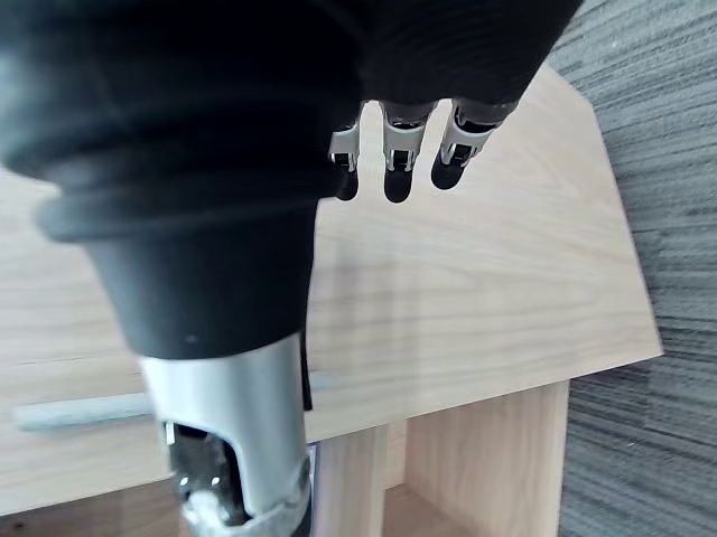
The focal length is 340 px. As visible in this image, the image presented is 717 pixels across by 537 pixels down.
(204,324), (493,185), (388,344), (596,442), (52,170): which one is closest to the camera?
(52,170)

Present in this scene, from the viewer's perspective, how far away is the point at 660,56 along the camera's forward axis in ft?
1.757

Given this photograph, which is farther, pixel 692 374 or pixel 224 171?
pixel 692 374

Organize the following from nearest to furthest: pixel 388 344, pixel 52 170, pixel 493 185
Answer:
pixel 52 170 → pixel 388 344 → pixel 493 185

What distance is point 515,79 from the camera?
88 mm

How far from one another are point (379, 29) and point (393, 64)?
12 mm

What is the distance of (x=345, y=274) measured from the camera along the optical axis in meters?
0.235

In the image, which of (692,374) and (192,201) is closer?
(192,201)

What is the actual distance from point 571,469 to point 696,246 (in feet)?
1.444

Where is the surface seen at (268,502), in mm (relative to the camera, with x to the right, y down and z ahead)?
(-20, 55, 84)

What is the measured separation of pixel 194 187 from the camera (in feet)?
0.238

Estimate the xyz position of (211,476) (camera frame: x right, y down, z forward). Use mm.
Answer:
(-33, 46, 80)

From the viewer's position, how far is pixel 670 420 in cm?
51.8

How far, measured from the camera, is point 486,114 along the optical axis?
4.22 inches

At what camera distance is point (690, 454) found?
494 millimetres

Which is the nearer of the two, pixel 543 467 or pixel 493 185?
pixel 493 185

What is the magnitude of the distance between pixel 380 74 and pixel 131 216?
64 mm

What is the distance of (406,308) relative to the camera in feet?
0.863

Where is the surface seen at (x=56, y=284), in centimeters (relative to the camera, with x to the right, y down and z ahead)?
(-13.6, 0.1, 15.7)

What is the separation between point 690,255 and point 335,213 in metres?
0.598

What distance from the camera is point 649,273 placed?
1.806 feet

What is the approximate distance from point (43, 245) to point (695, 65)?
0.826m

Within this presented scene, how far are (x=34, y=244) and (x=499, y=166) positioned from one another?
1.276 feet
